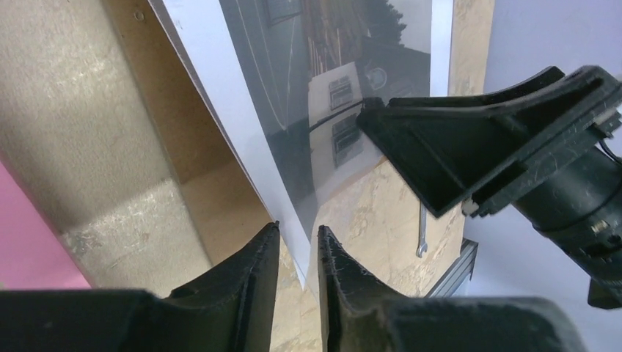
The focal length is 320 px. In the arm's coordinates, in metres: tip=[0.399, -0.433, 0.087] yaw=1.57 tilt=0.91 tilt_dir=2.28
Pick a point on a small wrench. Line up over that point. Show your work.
Small wrench: at (422, 248)
Where the gripper would land: (229, 196)
Offset right in the image ≈ 0.279 m
Offset up in the image ≈ -0.149 m
Image right, in the arm's axes = (cos(yaw), sin(yaw)) = (cos(1.57), sin(1.57)) = (0.001, 1.000)
Image up, in the arm's axes = (-sin(yaw), cos(yaw)) = (-1.000, 0.001)
Move = offset right * image right + offset up * image up = 0.279 * (0.001, 1.000) + (-0.149) * (-1.000, 0.001) = (0.149, 0.279) m
Goal = tip + move = (0.399, -0.433) + (0.149, 0.279) = (0.548, -0.154) m
Length of the move = sqrt(0.149^2 + 0.279^2) = 0.316 m
Already lined up (within 0.02 m)? 0.316 >= 0.02, so no
